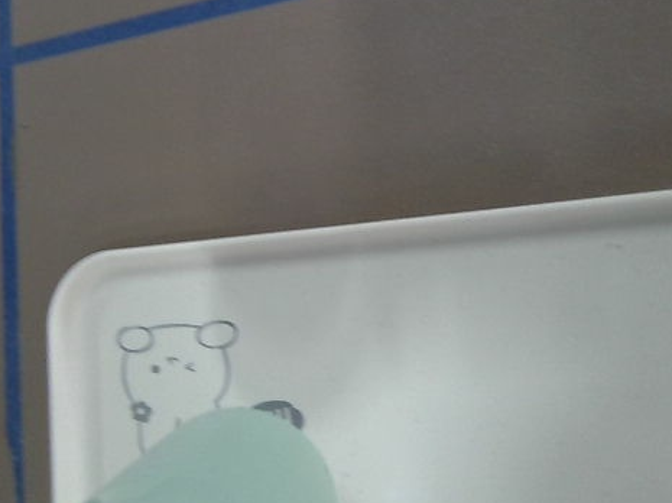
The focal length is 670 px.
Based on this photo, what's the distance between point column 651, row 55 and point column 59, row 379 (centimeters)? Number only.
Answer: 28.6
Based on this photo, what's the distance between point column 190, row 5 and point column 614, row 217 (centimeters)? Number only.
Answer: 20.6
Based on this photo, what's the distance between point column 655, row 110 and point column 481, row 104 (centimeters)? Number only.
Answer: 6.3
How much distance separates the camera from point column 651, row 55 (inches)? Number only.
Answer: 10.1
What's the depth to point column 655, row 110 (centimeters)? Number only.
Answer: 25.6
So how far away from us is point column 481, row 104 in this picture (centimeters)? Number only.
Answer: 27.2
